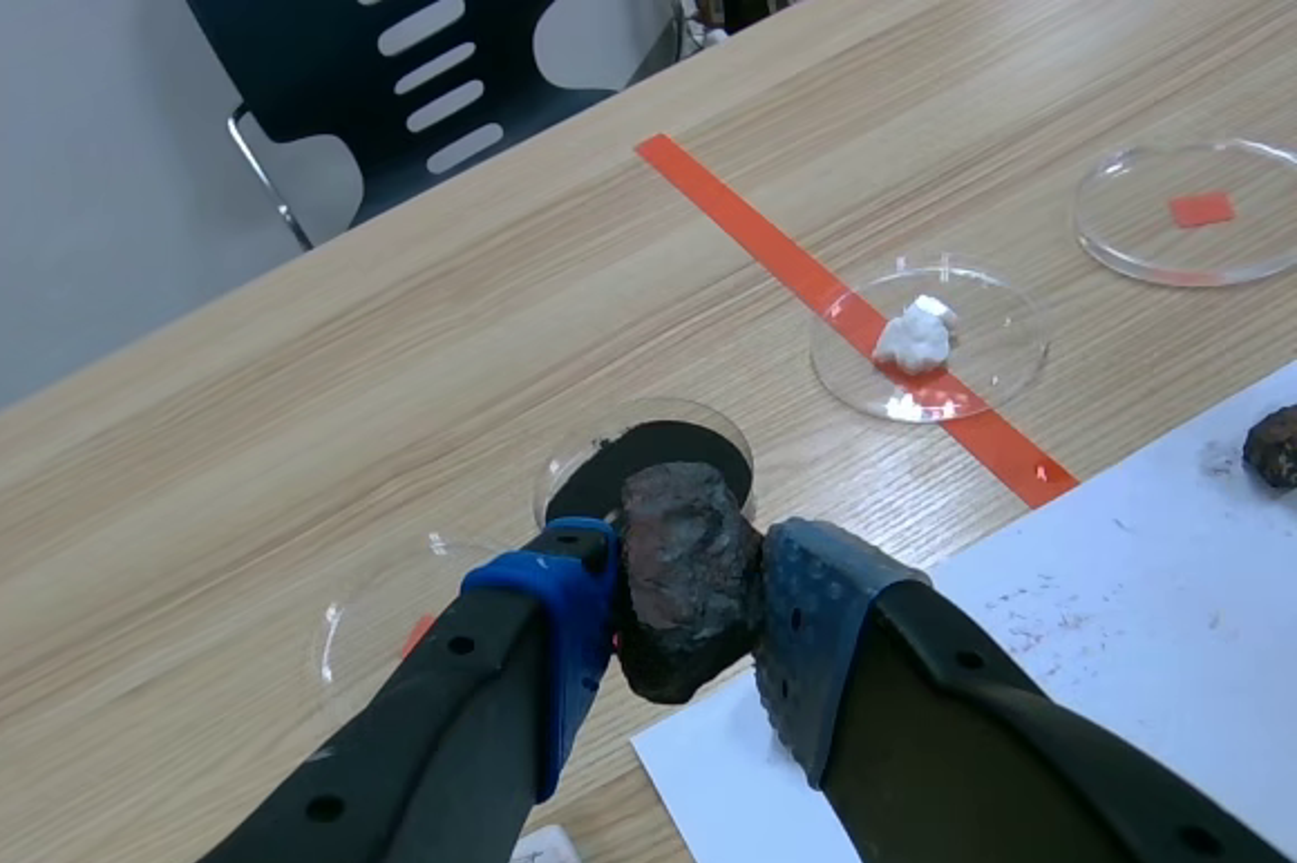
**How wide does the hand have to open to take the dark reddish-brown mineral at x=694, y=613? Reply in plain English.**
About 2.3 cm, judging by the image.

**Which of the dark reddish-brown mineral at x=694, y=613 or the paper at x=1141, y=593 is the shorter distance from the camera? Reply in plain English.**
The dark reddish-brown mineral, it seems.

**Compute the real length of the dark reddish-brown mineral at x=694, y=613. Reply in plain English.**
I make the dark reddish-brown mineral at x=694, y=613 about 4.1 cm.

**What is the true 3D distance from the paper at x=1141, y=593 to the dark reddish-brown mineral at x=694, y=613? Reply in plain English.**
approx 21.3 cm

